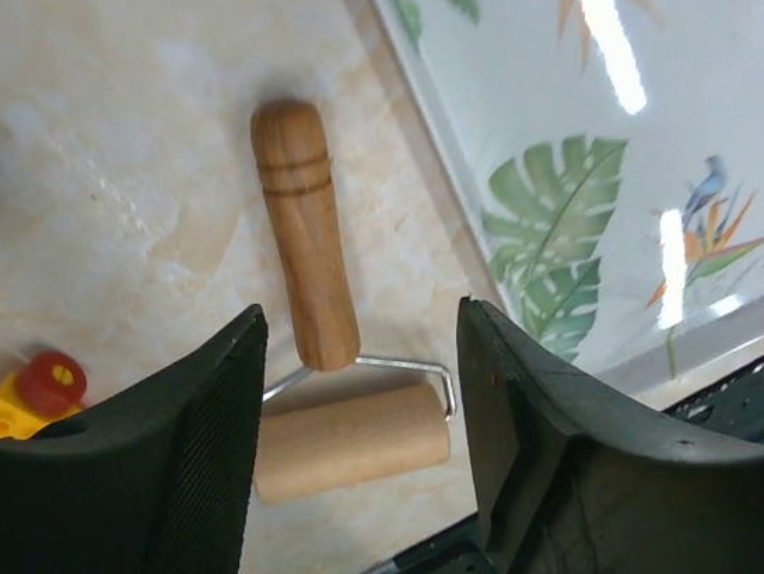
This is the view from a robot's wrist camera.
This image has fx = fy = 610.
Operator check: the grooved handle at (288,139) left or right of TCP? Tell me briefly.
Hmm, left.
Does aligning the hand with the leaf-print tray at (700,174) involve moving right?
Yep.
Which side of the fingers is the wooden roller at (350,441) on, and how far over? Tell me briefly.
Maybe 1 cm left.
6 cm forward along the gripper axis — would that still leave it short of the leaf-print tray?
Yep.
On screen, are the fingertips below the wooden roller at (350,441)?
Nope.
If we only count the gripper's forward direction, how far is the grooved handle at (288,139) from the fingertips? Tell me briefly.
Close to 9 cm.
